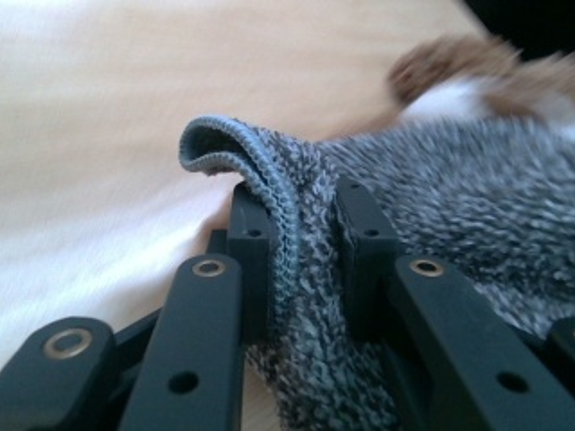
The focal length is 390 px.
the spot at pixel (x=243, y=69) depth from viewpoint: 24.7 cm
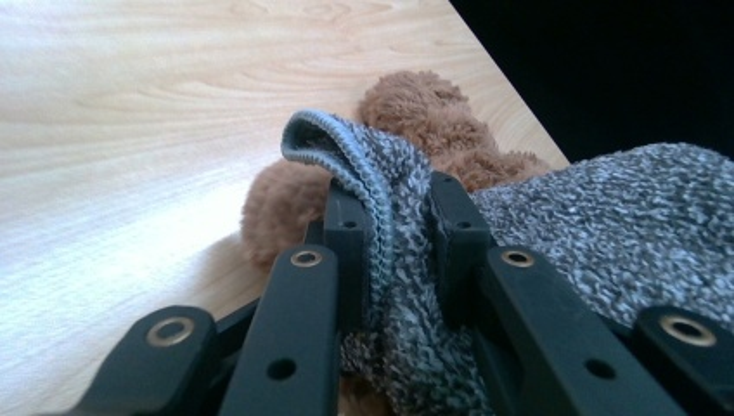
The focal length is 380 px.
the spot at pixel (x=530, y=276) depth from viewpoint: 7.1 cm
